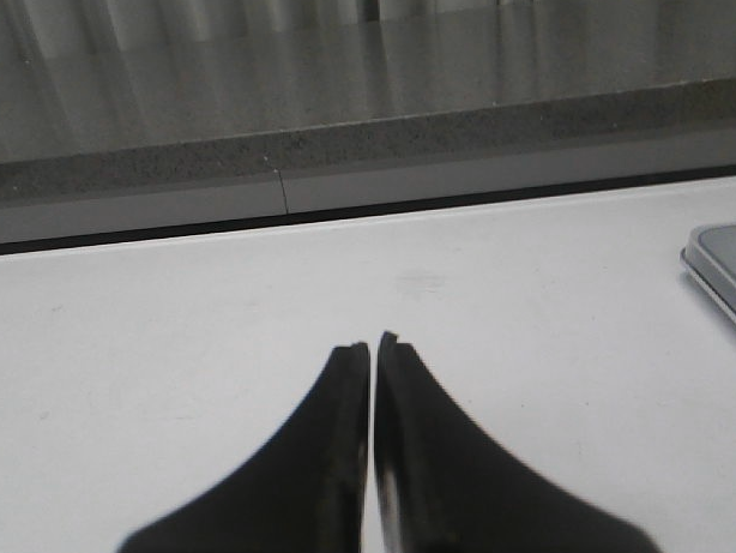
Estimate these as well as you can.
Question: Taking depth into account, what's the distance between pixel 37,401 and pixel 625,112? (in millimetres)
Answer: Approximately 522 mm.

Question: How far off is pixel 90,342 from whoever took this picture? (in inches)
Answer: Approximately 17.7 in.

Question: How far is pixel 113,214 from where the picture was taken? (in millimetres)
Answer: Approximately 584 mm.

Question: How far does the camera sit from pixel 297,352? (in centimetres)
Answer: Approximately 41.2 cm.

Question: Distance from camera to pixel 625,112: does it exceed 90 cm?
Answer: No.

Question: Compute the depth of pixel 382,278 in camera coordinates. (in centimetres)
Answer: Approximately 48.1 cm.

